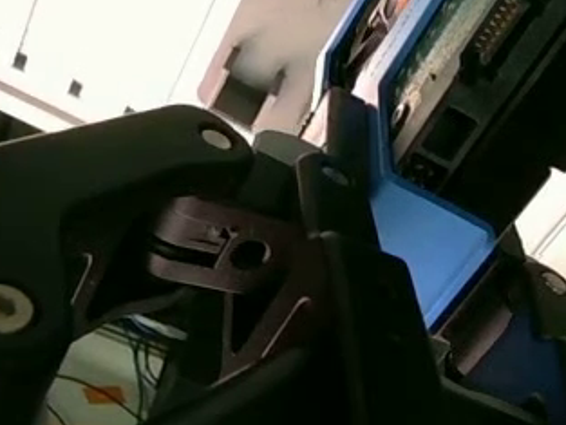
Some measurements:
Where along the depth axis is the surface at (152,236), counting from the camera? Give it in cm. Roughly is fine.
Around 11 cm.
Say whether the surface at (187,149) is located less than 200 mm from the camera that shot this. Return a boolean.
true
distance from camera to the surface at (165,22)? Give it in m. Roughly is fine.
The surface at (165,22) sits about 0.48 m away.
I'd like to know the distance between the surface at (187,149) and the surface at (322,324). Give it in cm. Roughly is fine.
3 cm or so.
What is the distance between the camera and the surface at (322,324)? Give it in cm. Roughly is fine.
About 9 cm from the camera.
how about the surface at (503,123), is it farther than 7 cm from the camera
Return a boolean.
true
